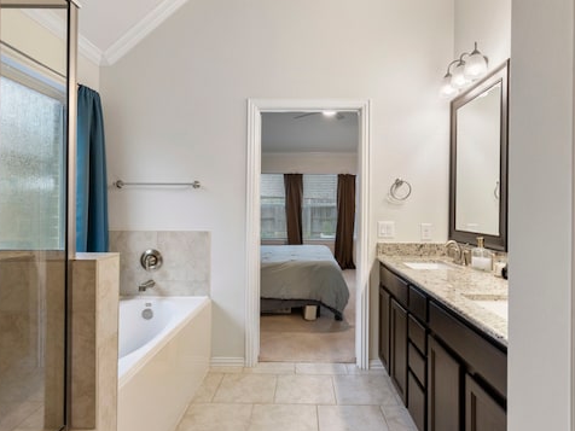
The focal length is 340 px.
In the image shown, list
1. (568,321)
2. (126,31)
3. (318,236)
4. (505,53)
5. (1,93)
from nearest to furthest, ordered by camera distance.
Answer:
(568,321) → (1,93) → (505,53) → (126,31) → (318,236)

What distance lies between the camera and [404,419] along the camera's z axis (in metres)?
1.95

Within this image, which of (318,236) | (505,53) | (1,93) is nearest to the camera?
(1,93)

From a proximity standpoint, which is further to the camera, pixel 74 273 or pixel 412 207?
pixel 412 207

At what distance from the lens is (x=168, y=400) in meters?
1.84

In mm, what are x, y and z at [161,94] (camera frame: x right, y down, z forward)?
(-985, -943, 2649)

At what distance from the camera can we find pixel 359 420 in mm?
1942

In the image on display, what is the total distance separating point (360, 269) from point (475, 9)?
2.00 metres

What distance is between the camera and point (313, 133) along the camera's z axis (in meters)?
5.96

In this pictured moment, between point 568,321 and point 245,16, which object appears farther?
point 245,16

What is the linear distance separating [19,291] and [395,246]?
2.29m

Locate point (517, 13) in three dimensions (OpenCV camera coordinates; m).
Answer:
(0.51, -0.45, 0.75)

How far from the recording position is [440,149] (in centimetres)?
262

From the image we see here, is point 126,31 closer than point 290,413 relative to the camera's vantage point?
No

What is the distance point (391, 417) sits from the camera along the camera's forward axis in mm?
1974

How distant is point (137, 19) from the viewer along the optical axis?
100 inches

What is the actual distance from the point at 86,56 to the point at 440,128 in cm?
271

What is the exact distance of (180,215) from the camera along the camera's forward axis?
8.70 ft

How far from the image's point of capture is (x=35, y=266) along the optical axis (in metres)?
1.11

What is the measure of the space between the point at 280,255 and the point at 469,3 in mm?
3104

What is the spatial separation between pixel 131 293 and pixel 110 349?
1.53m

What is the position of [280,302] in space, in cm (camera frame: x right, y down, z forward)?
(-7, 100, 384)

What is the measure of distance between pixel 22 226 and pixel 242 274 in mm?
1672
